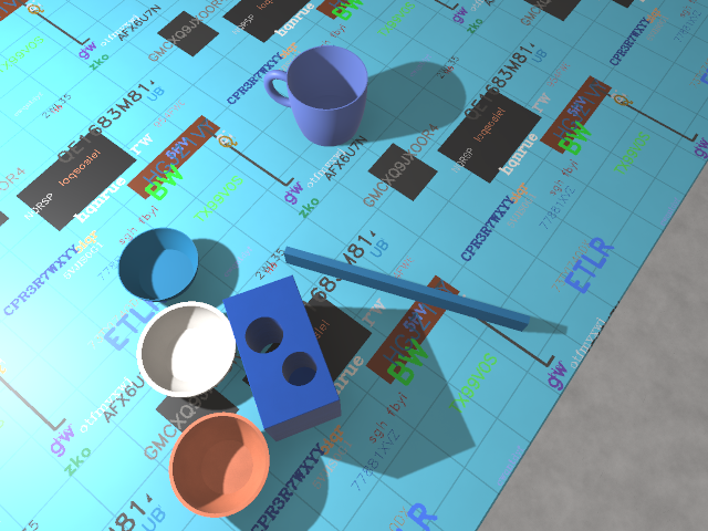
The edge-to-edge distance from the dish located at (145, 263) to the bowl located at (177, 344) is 0.7 centimeters.
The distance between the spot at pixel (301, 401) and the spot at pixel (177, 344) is 16.4 centimeters.
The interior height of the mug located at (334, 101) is 7.0 centimeters.
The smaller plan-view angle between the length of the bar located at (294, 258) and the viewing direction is 73°.
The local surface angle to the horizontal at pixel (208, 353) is 0°.
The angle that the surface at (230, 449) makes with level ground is 0°.
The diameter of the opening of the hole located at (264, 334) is 3.2 centimeters.
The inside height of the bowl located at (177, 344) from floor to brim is 2.3 centimeters.
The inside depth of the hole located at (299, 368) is 5.3 centimeters.
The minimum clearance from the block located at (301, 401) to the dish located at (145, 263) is 5.5 centimeters.
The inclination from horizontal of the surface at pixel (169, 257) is 0°.
